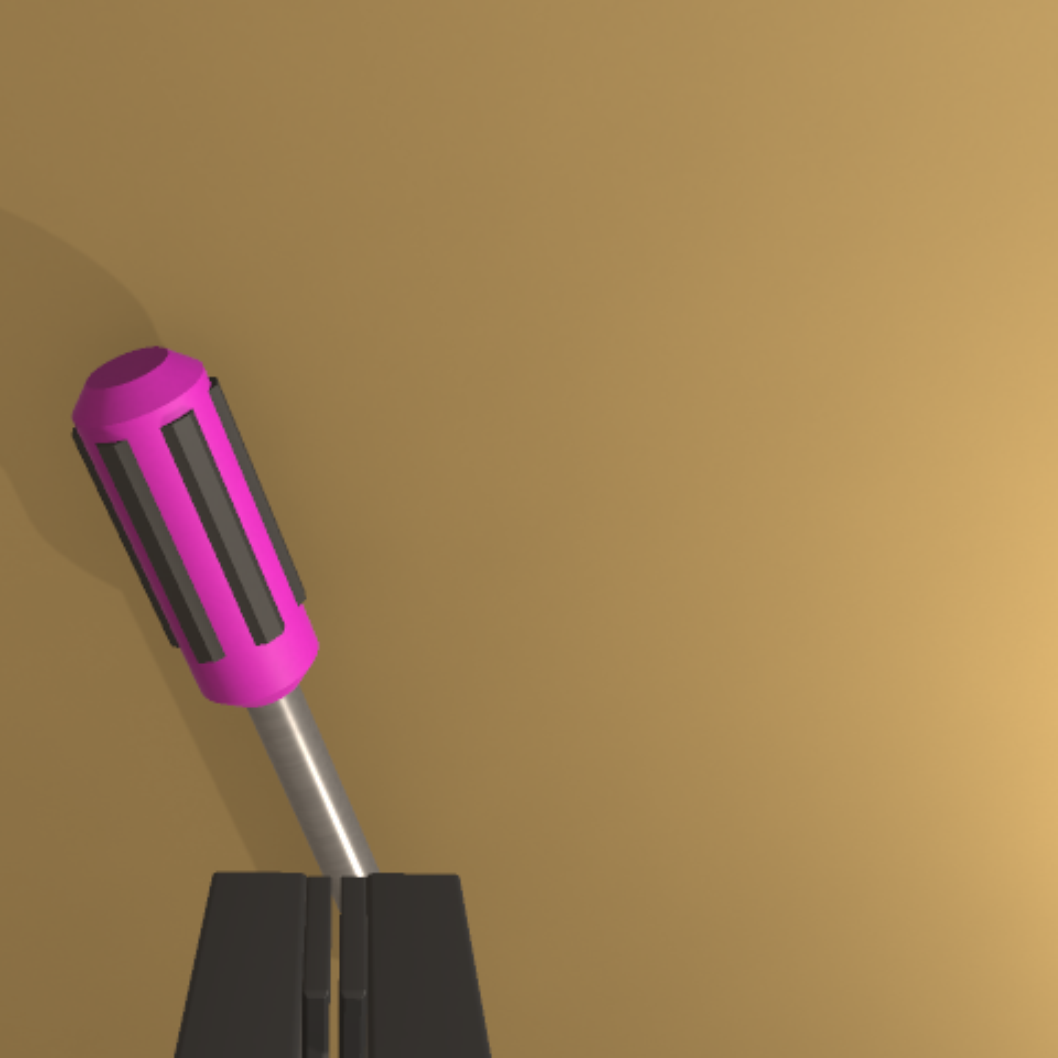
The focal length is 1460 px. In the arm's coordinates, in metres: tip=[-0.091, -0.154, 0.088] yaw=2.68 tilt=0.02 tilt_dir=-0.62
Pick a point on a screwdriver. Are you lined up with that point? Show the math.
Screwdriver: pixel (217, 569)
Where the gripper would land: (347, 632)
Error right in the picture ≈ -0.015 m
Error up in the picture ≈ 0.018 m
Picture right, in the arm's axes = (cos(yaw), sin(yaw)) = (cos(2.68), sin(2.68)) = (-0.895, 0.445)
Picture up, in the arm's axes = (-sin(yaw), cos(yaw)) = (-0.445, -0.895)
Move = error right × picture right + error up × picture up = -0.015 × (-0.895, 0.445) + 0.018 × (-0.445, -0.895) = (0.005, -0.023) m
New position = tip + move = (-0.091, -0.154) + (0.005, -0.023) = (-0.086, -0.177) m
Distance to move = √(0.005² + (-0.023)²) = 0.024 m
Lined up (within 0.02 m)? 0.024 ≥ 0.02, so no
